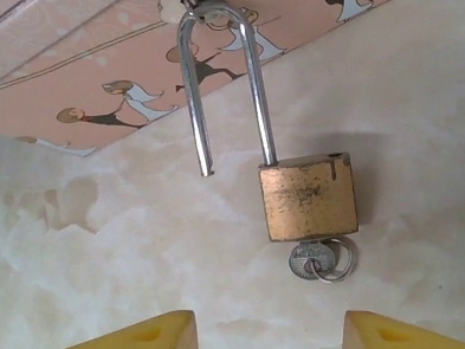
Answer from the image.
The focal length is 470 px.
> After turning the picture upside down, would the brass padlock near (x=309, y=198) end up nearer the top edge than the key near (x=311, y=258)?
No.
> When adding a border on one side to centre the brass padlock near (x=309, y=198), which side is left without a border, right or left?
Left.
